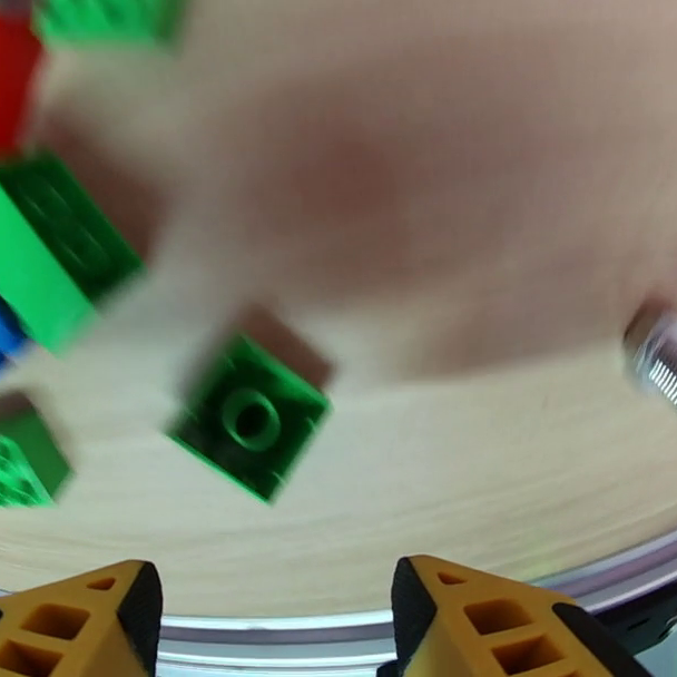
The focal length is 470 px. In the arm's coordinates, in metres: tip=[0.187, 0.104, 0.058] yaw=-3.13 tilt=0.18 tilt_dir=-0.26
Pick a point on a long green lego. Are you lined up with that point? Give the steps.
Long green lego: pixel (61, 19)
Spot straight below the gripper: (309, 439)
Gap right in the picture ≈ -0.057 m
Gap up in the picture ≈ 0.121 m
Picture right, in the arm's axes = (cos(yaw), sin(yaw)) = (cos(-3.13), sin(-3.13)) = (-1.000, -0.012)
Picture up, in the arm's axes = (-sin(yaw), cos(yaw)) = (0.012, -1.000)
Move = gap right · picture right + gap up · picture up = -0.057 · (-1.000, -0.012) + 0.121 · (0.012, -1.000) = (0.058, -0.120) m
Target = tip + move = (0.187, 0.104) + (0.058, -0.120) = (0.245, -0.016) m
Length of the move = √(0.058² + (-0.120)²) = 0.133 m
Lined up (within 0.02 m)? 0.133 ≥ 0.02, so no
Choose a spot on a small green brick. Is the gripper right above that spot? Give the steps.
Small green brick: pixel (9, 461)
Spot straight below the gripper: (309, 439)
Gap right in the picture ≈ -0.103 m
Gap up in the picture ≈ -0.013 m
Picture right, in the arm's axes = (cos(yaw), sin(yaw)) = (cos(-3.13), sin(-3.13)) = (-1.000, -0.012)
Picture up, in the arm's axes = (-sin(yaw), cos(yaw)) = (0.012, -1.000)
Move = gap right · picture right + gap up · picture up = -0.103 · (-1.000, -0.012) + (-0.013) · (0.012, -1.000) = (0.103, 0.014) m
Target = tip + move = (0.187, 0.104) + (0.103, 0.014) = (0.290, 0.118) m
Length of the move = √(0.103² + 0.014²) = 0.104 m
Lined up (within 0.02 m)? 0.104 ≥ 0.02, so no
